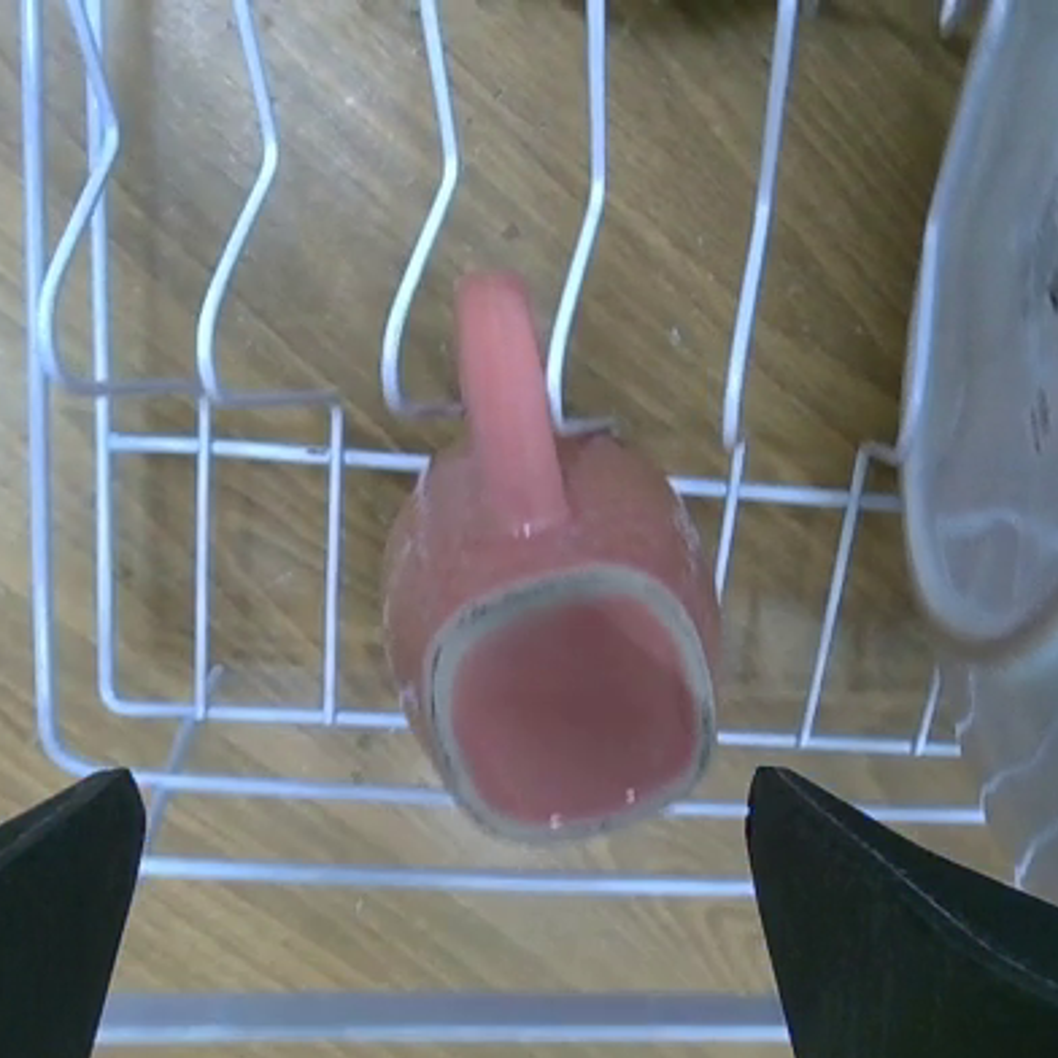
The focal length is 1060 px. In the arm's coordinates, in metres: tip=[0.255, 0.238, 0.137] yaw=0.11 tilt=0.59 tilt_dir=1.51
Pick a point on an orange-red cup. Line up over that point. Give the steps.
Orange-red cup: pixel (546, 649)
Spot straight below the gripper: (433, 762)
Gap right in the picture ≈ 0.017 m
Gap up in the picture ≈ 0.016 m
Picture right, in the arm's axes = (cos(yaw), sin(yaw)) = (cos(0.11), sin(0.11)) = (0.994, 0.110)
Picture up, in the arm's axes = (-sin(yaw), cos(yaw)) = (-0.110, 0.994)
Move = gap right × picture right + gap up × picture up = 0.017 × (0.994, 0.110) + 0.016 × (-0.110, 0.994) = (0.015, 0.018) m
Target = tip + move = (0.255, 0.238) + (0.015, 0.018) = (0.270, 0.256) m
Length of the move = √(0.015² + 0.018²) = 0.023 m
Already lined up (within 0.02 m)? 0.023 ≥ 0.02, so no
